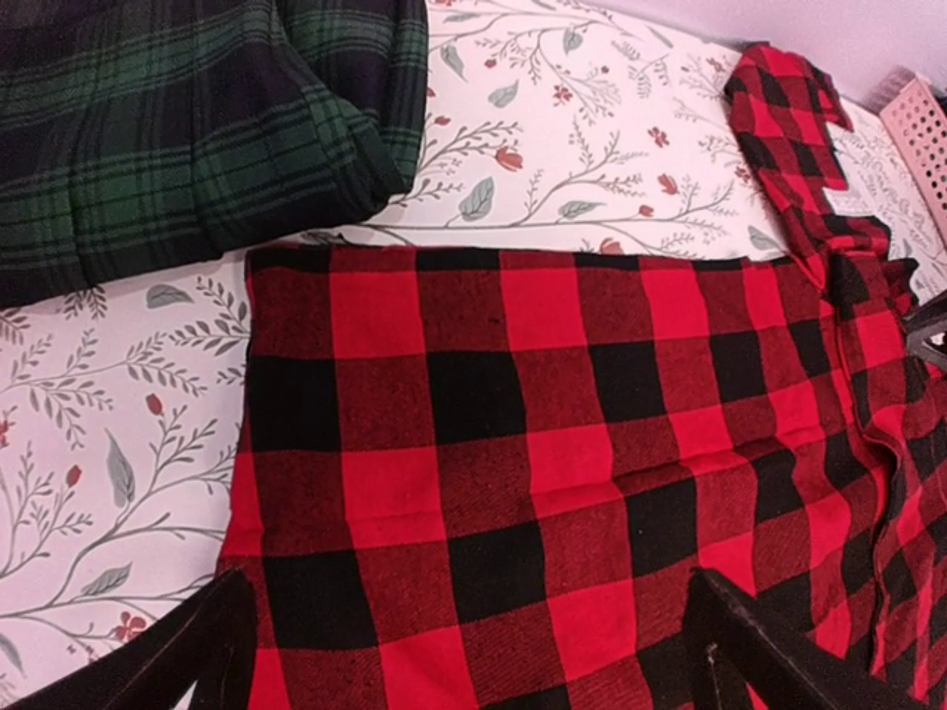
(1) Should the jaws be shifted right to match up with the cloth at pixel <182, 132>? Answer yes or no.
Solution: no
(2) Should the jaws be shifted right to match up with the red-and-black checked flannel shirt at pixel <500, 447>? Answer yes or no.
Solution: yes
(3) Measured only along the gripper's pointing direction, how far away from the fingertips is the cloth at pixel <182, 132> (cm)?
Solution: roughly 12.7 centimeters
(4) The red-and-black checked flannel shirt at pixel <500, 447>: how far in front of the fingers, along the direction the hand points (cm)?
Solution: roughly 10.9 centimeters
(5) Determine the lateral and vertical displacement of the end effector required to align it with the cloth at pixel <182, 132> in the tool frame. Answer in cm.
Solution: left 11.6 centimeters, up 9.3 centimeters
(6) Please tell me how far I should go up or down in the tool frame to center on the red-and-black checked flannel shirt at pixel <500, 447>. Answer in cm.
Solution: down 4.1 centimeters
